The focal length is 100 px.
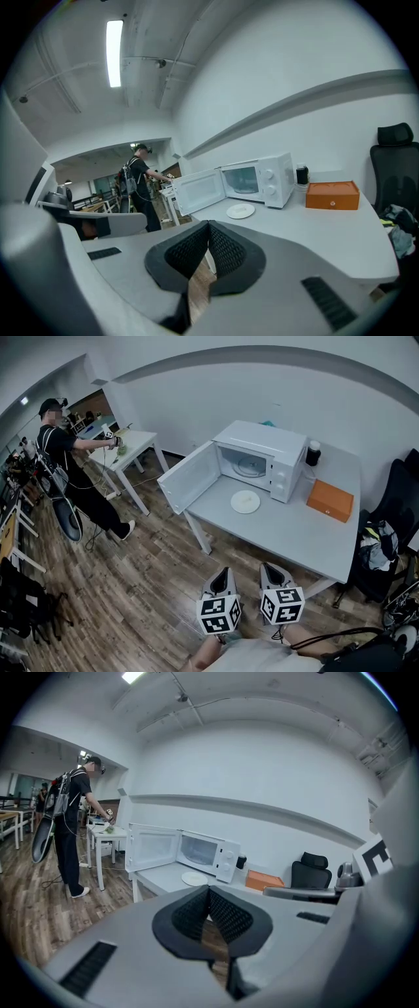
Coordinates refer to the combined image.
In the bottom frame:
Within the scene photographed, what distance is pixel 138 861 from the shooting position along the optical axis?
17.75 inches

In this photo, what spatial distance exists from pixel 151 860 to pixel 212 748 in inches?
67.41

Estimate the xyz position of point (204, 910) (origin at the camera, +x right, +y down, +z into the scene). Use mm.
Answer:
(-5, 77, 94)

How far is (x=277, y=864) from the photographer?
1.095 metres

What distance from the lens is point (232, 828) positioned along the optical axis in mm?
1290

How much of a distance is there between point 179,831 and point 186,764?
134.8cm

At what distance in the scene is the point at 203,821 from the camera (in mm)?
1425

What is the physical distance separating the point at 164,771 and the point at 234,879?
1.980m

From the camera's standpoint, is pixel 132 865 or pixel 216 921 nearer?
pixel 216 921

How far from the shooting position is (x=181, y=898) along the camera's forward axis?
7.8 cm

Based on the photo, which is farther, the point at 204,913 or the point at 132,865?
the point at 132,865

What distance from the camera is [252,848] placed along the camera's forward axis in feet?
3.959

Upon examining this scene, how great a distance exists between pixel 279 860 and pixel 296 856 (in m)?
0.248

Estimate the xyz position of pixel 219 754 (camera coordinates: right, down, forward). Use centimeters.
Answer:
(15.4, -123.2, 118.1)

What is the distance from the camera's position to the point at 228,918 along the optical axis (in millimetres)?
72

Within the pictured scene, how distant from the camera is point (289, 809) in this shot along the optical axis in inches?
36.84

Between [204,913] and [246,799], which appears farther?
[246,799]
